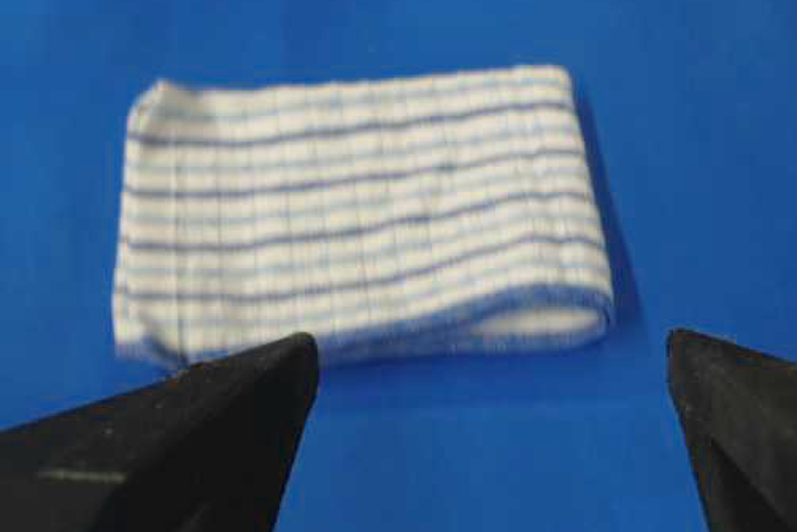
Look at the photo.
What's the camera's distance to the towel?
15.6 inches.
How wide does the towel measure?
7.1 inches.
